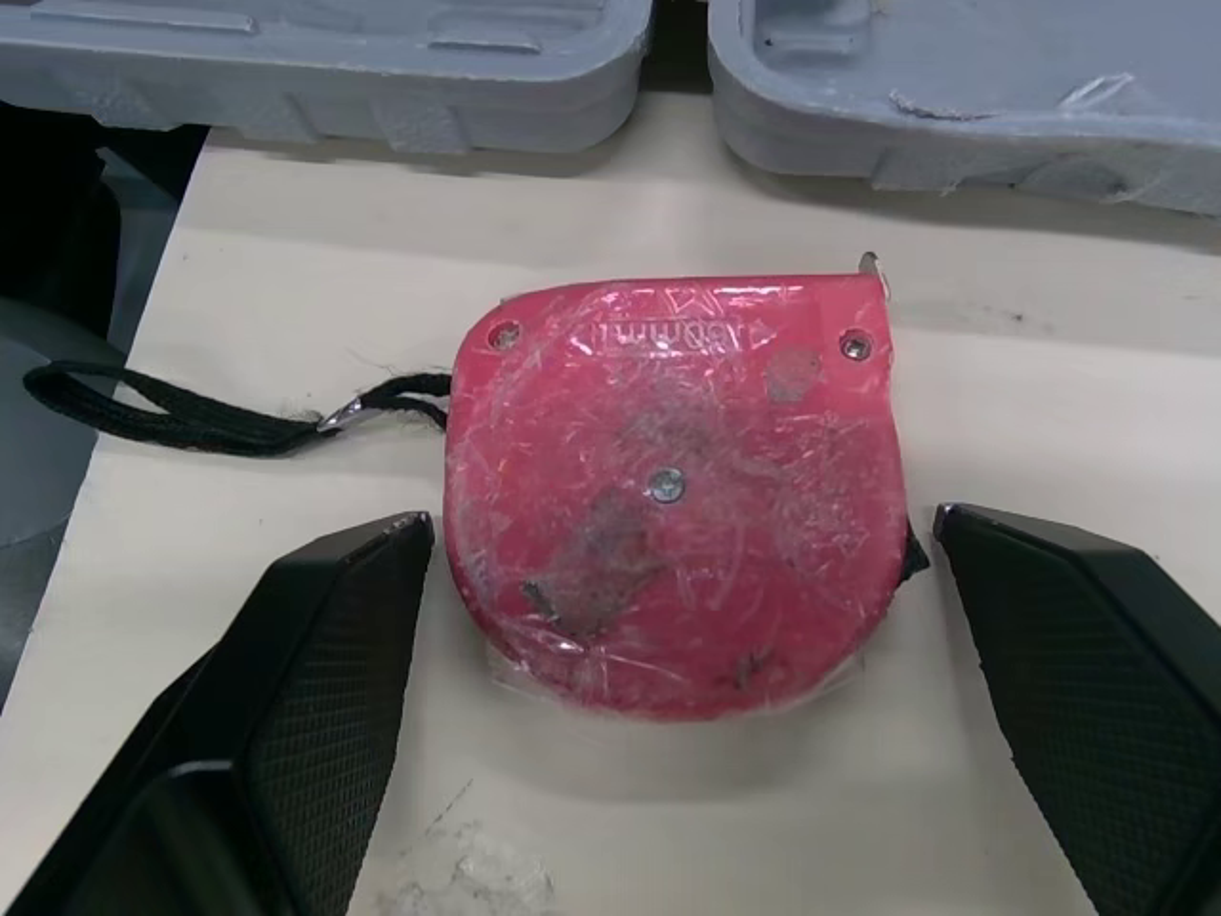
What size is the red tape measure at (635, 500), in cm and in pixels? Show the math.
Real size ≈ 5.4 cm
Endpoints: (443, 508), (904, 491)
Apparent size = √((904 − 443)² + (508 − 491)²) = 461 px
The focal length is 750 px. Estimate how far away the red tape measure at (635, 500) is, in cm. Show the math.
Distance = focal length × real size / apparent size = 750 × 5.4 / 461 = 8.8 cm
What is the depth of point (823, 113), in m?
0.097
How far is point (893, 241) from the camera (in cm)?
11.2
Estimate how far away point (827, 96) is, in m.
0.097
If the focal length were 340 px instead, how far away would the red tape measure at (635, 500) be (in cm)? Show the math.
Distance = focal length × real size / apparent size = 340 × 5.4 / 461 = 4.0 cm
